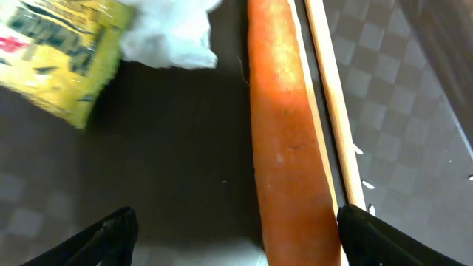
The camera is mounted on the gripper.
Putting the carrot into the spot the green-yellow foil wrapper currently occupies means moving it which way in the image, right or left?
Left.

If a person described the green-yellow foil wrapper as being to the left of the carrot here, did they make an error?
No.

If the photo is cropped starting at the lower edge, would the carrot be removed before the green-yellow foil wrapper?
Yes.

